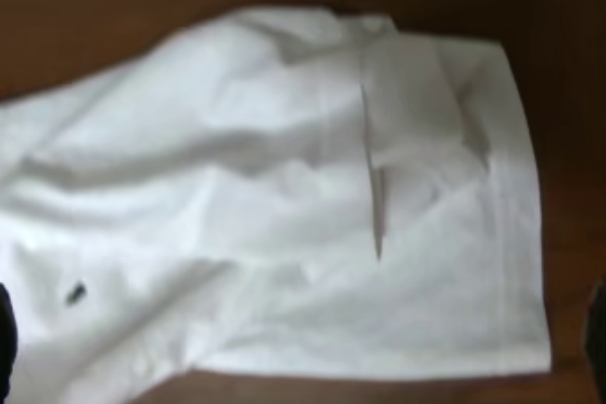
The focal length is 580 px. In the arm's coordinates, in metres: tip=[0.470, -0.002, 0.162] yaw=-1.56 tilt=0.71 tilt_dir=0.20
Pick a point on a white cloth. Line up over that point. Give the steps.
White cloth: at (195, 183)
Going straight down, the gripper lands at: (358, 297)
Gap right in the picture ≈ -0.065 m
Gap up in the picture ≈ 0.047 m
Picture right, in the arm's axes = (cos(yaw), sin(yaw)) = (cos(-1.56), sin(-1.56)) = (0.011, -1.000)
Picture up, in the arm's axes = (-sin(yaw), cos(yaw)) = (1.000, 0.011)
Move = gap right × picture right + gap up × picture up = -0.065 × (0.011, -1.000) + 0.047 × (1.000, 0.011) = (0.046, 0.066) m
New position = tip + move = (0.470, -0.002) + (0.046, 0.066) = (0.516, 0.064) m
Distance to move = √(0.046² + 0.066²) = 0.080 m
Lined up already (within 0.02 m)? 0.080 ≥ 0.02, so no
